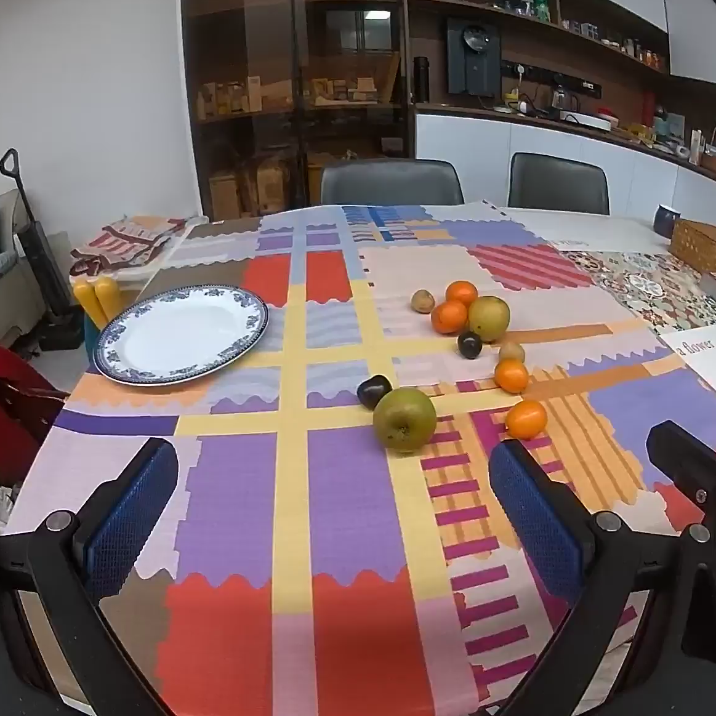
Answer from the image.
Operator: how wide the big green fruit at (404, 420) is? Don't use digits.
Robot: Five centimetres
Operator: Please tell me the depth of the small orange at (527, 417) as seen from the camera. Don't use digits.
Robot: Twenty-seven centimetres
Operator: How far is the blue-rimmed white plate at (175, 336) away from the small orange at (527, 417)? Don't use digits.
Robot: Thirty-eight centimetres
